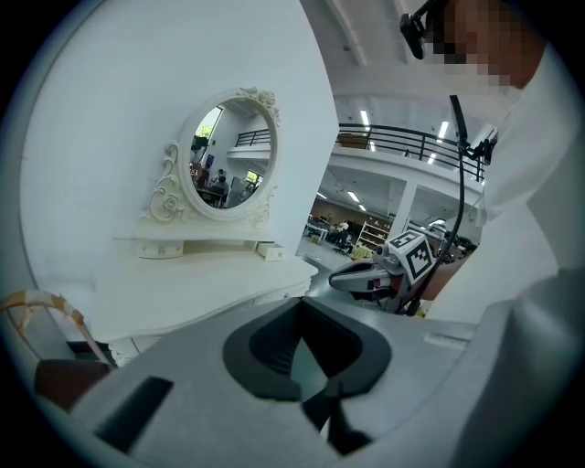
So how far away from us is point x=284, y=273 in this picture, in centimetres? Roughly 70.4 cm from the viewpoint.
Which one is deeper in the image, point x=287, y=213 or point x=243, y=289? Point x=287, y=213 sits farther back.
Quick one: point x=344, y=157 or point x=292, y=213, which is farther out from the camera? Point x=344, y=157, by depth.
